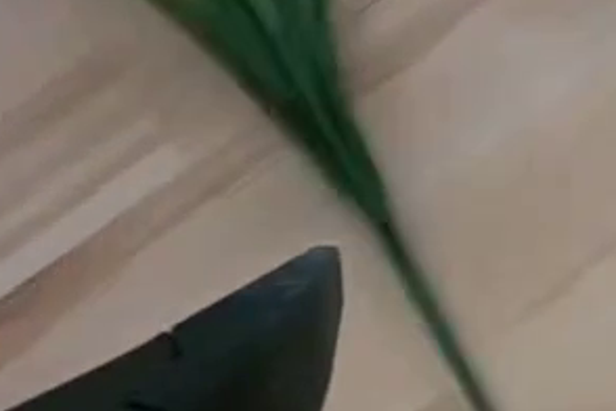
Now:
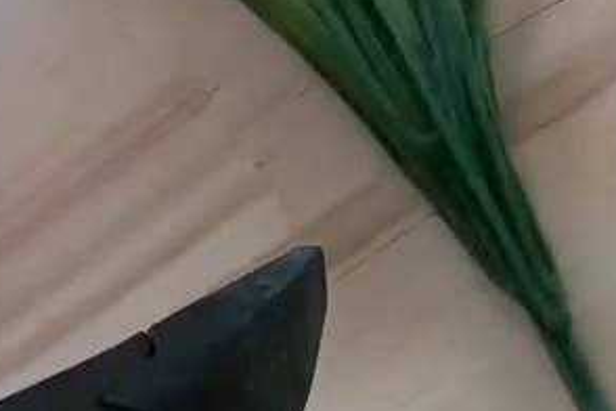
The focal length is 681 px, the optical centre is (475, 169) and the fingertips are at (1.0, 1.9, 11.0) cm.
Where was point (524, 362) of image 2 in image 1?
[362, 247]
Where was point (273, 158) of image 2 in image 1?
[171, 114]
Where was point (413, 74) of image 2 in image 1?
[280, 53]
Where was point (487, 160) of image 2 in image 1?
[333, 113]
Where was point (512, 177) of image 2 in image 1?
[350, 123]
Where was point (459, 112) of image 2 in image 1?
[314, 80]
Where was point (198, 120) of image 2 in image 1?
[110, 86]
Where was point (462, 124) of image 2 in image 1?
[316, 89]
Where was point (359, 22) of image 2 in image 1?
[239, 15]
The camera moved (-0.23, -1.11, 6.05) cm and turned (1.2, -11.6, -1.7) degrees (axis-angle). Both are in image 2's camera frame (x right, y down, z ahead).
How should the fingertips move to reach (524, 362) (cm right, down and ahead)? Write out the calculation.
In image 1: (362, 247)
Lens distortion: small
With the camera's turn undone = (362, 247) rotated by (-1.2, 11.6, 1.7) degrees = (498, 259)
Disparity in y = 259 - 362 = -103 px
Pixels from centre = 259 - 169 = 90 px
Depth = (focal length * move down - pixels from centre * move ahead) / disparity = (681 * (-1.11) - 90 * 6.05) / (-103) = (-755.91 - 544.5) / (-103) = -1300.41 / (-103) = 12.6 cm
Right of the camera = (x - centre x) * depth / focal length = (524 - 475) * 12.6 / 681 = 0.9 cm
Down from the camera = (y - centre y) * depth / focal length = (362 - 169) * 12.6 / 681 = 3.6 cm
From the fingertips = (right, down, depth) - fingertips = (0.9, 3.6, 12.6) - (1.0, 1.9, 11.0) = (-0.1, 1.7, 1.6) cm
Between the fingers? no
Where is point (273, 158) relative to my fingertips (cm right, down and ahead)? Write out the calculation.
In image 1: (171, 114)
Lens distortion: small
With the camera's turn undone = (171, 114) rotated by (-1.2, 11.6, 1.7) degrees = (326, 125)
Disparity in x = 326 - 273 = 53 px
Pixels from centre = 326 - 475 = -149 px
Depth = (focal length * move right - pixels from centre * move ahead) / disparity = (681 * (-0.23) - (-149) * 6.05) / 53 = (-156.63 - (-901.45)) / 53 = 744.82 / 53 = 14.1 cm
Right of the camera = (x - centre x) * depth / focal length = (273 - 475) * 14.1 / 681 = -4.2 cm
Down from the camera = (y - centre y) * depth / focal length = (158 - 169) * 14.1 / 681 = -0.2 cm
From the fingertips = (right, down, depth) - fingertips = (-4.2, -0.2, 14.1) - (1.0, 1.9, 11.0) = (-5.2, -2.1, 3.1) cm
Between the fingers? no
